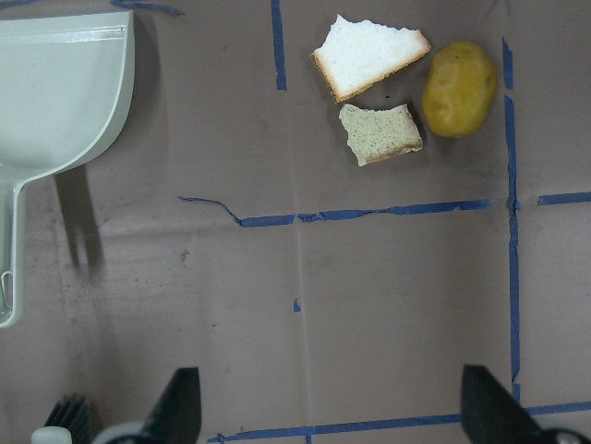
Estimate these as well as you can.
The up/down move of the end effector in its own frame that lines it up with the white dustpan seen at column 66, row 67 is 18.4 centimeters up.
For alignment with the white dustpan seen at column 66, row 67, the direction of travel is left.
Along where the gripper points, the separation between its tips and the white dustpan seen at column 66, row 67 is 29.9 centimeters.
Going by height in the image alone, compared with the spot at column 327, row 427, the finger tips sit higher.
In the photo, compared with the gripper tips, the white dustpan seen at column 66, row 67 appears higher.
